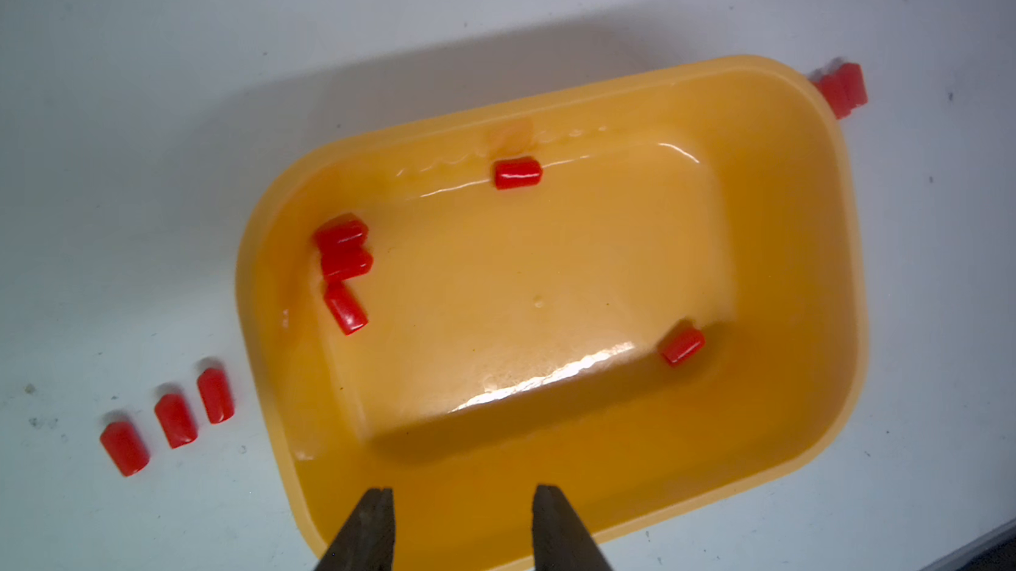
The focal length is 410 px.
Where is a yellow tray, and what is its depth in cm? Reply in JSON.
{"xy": [503, 384], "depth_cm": 21.8}
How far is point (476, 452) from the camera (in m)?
0.217
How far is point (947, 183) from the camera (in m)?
0.254
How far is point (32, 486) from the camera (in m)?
0.193
